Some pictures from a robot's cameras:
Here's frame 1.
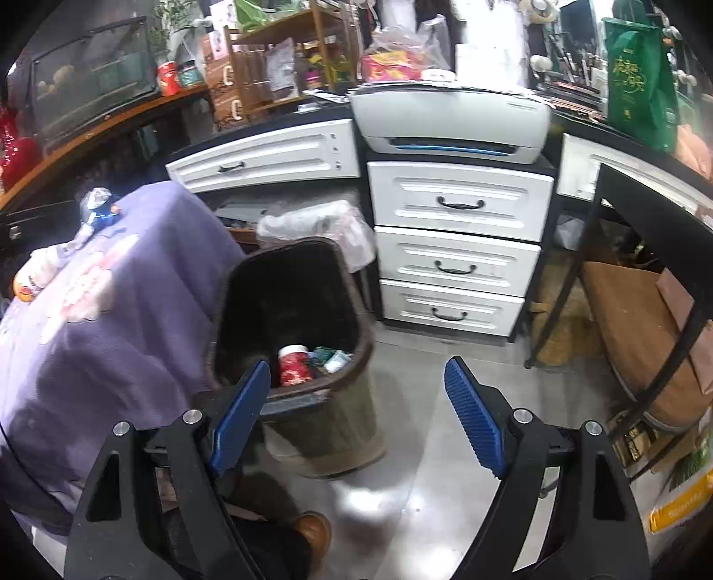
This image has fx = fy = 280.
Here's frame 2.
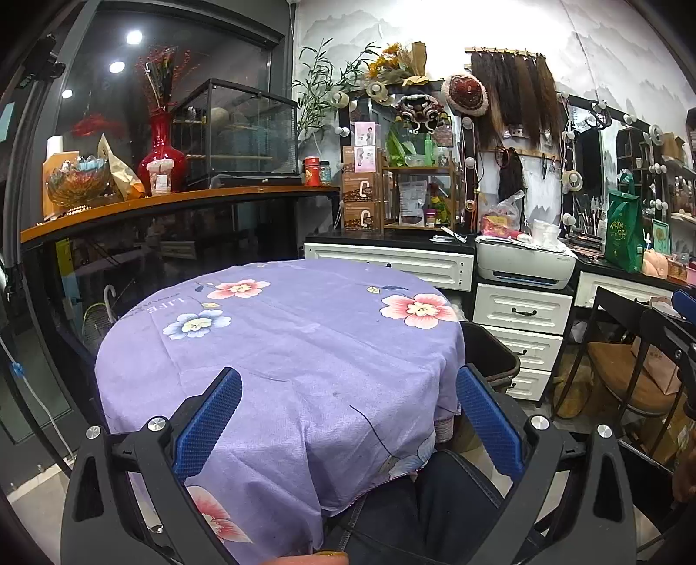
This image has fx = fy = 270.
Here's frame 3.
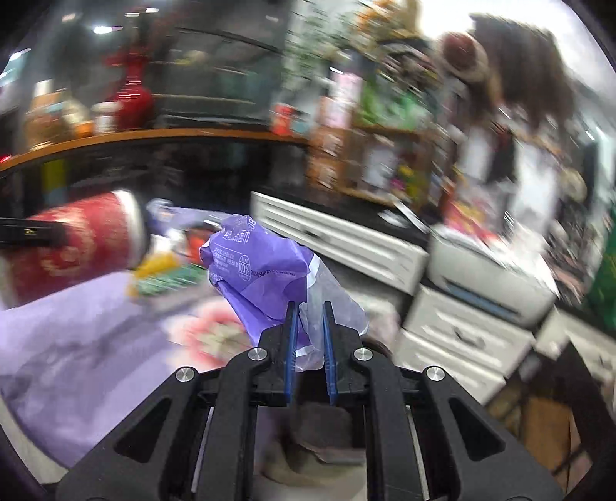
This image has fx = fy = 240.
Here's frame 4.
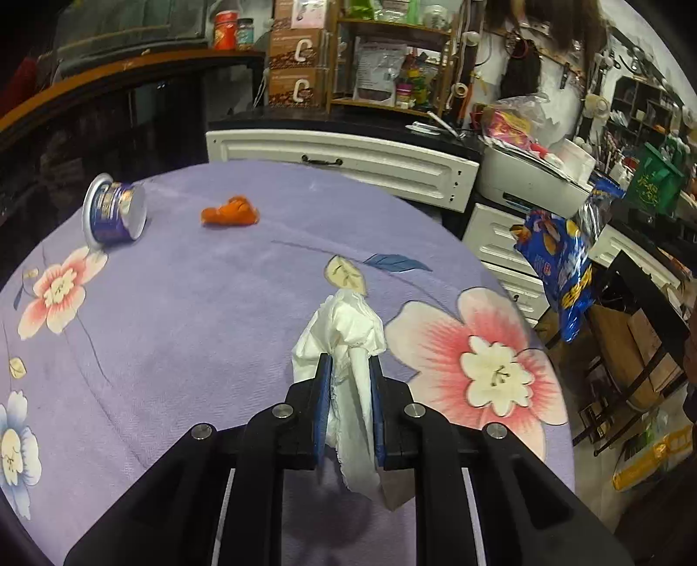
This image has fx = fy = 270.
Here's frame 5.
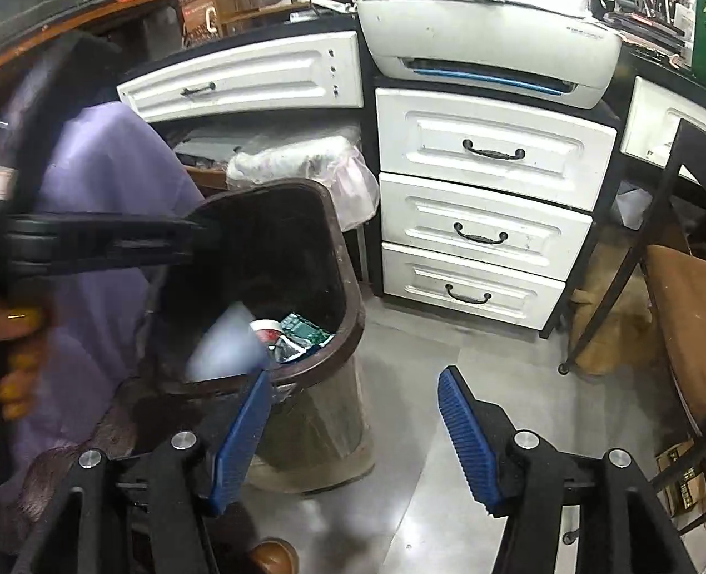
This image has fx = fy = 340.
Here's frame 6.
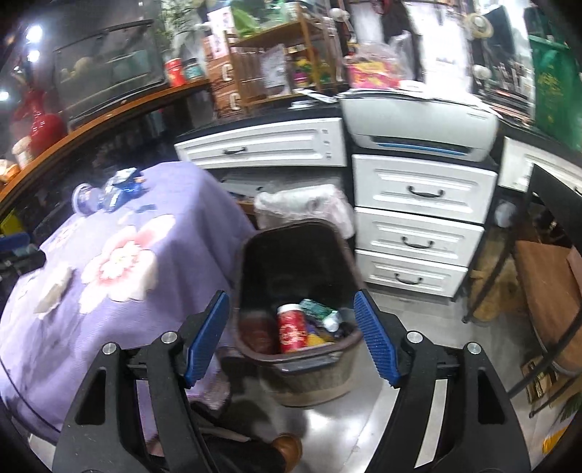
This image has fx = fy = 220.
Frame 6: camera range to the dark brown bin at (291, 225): 0.487 m
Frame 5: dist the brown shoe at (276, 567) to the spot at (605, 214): 0.928 m
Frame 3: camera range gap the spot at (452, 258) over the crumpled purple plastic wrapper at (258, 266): 0.406 m
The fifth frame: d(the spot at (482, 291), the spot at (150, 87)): 1.016 m
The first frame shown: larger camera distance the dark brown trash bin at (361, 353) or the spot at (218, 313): the spot at (218, 313)
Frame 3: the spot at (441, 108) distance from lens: 0.736 m
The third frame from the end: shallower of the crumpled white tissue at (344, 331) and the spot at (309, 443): the spot at (309, 443)
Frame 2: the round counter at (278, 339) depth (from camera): 0.404 m
